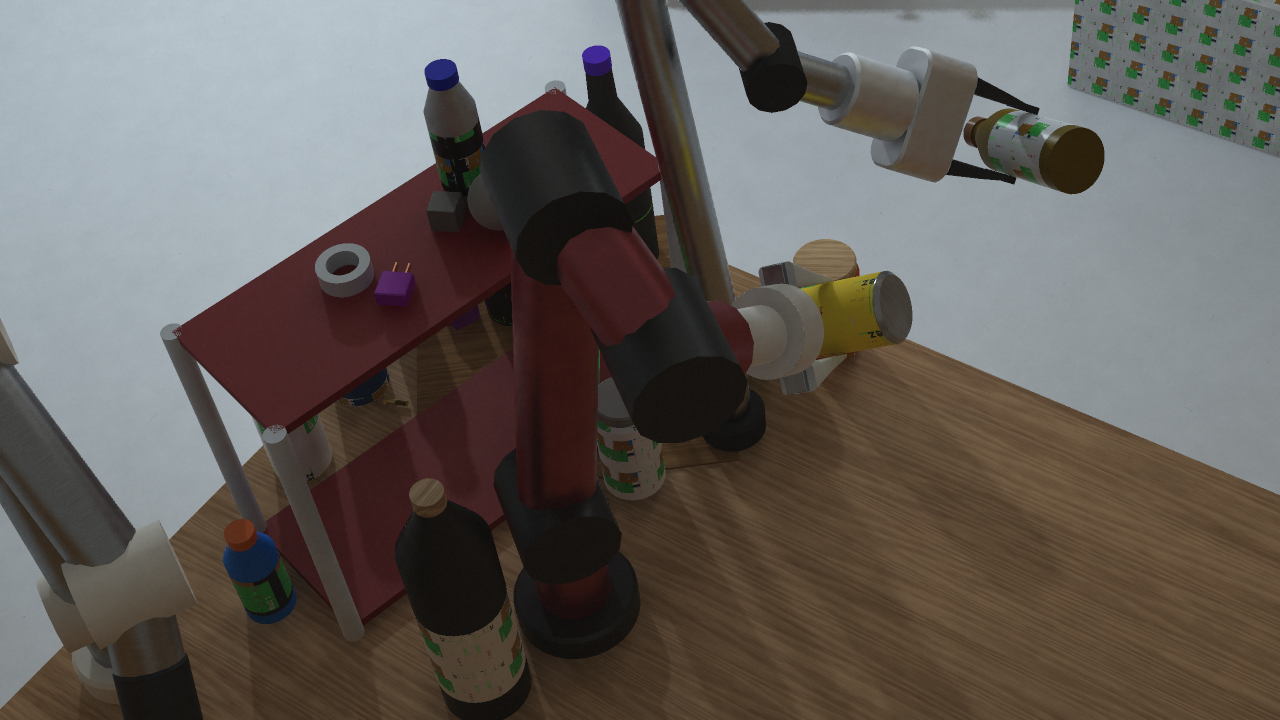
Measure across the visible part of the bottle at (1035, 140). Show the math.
Real size ≈ 5.9 cm
Edges: (1025, 179), (1042, 116)
Size in pixels = √((1042 - 1025)² + (179 - 116)²) = 65 px
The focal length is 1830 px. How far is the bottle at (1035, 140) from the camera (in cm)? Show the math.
Distance = focal length × real size / size in pixels = 1830 × 5.9 / 65 = 166.1 cm
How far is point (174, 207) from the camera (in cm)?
352.1
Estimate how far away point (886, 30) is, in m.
3.649
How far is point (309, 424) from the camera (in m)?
1.933
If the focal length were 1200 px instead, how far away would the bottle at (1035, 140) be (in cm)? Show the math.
Distance = focal length × real size / size in pixels = 1200 × 5.9 / 65 = 108.9 cm
